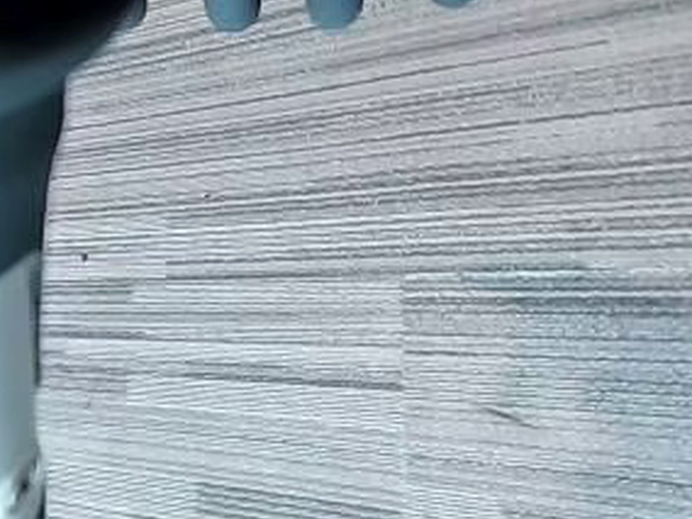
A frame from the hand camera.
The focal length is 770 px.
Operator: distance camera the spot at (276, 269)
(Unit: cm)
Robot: 72.2 cm.
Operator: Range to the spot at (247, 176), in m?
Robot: 0.744 m.
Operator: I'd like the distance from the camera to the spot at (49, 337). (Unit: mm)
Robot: 816 mm.
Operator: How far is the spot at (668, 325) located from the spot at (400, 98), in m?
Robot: 0.269 m.
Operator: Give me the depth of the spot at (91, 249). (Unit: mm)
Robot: 808 mm.
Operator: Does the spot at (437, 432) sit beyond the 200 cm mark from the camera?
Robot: No.
